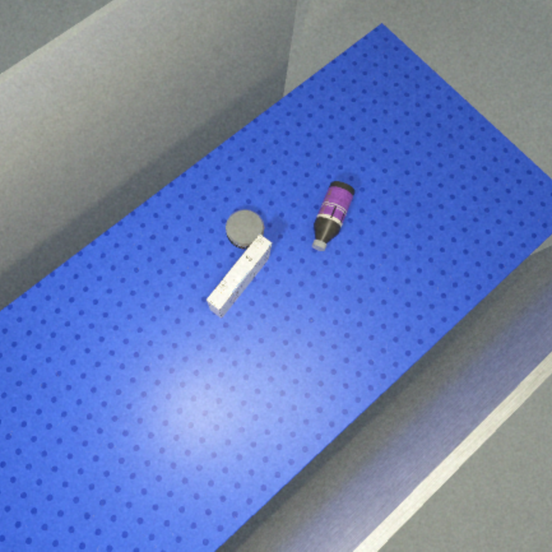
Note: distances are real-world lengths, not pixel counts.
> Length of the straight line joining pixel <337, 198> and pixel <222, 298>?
34.8cm
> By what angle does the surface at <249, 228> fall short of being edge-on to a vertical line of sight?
90 deg
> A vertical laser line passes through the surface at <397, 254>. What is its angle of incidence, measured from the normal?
0 deg
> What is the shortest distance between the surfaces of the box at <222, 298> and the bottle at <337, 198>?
9.7cm
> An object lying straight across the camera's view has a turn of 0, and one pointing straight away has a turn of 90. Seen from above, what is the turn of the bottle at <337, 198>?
68 deg
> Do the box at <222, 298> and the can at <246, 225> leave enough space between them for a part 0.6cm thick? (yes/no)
Yes
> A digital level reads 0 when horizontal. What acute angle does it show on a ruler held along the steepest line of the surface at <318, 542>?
90 deg
